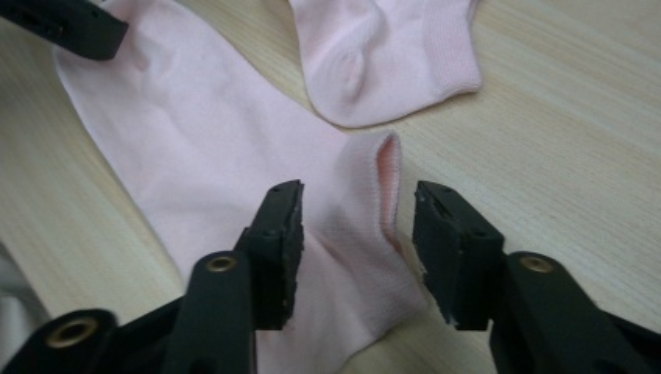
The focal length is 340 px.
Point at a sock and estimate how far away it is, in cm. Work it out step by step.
Location: (388, 58)
Endpoints: (303, 63), (476, 63)
Apparent size = 476 − 303 = 173 px
Physical size ≈ 7.3 cm
Distance = focal length × physical size / apparent size = 340 × 7.3 / 173 = 14.3 cm
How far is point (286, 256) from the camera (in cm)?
7.0
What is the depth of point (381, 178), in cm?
9.3
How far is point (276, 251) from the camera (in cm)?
6.8
